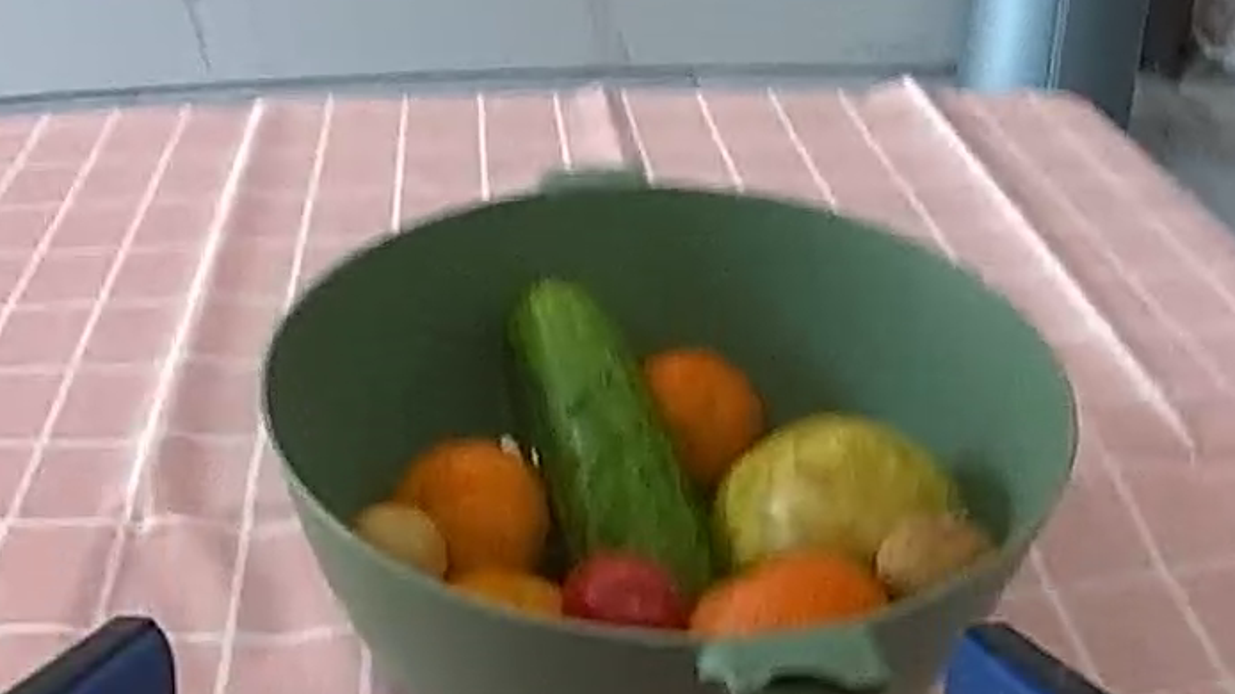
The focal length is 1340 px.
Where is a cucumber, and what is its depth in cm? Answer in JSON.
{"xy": [604, 436], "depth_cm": 32.9}
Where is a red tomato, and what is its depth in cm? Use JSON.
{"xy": [621, 588], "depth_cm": 28.4}
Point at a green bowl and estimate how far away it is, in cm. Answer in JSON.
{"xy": [1013, 365], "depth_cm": 32.5}
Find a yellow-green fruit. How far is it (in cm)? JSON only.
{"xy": [835, 481], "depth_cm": 30.3}
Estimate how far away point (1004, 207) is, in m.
0.56
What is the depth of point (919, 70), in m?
1.87
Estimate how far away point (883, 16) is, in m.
1.83
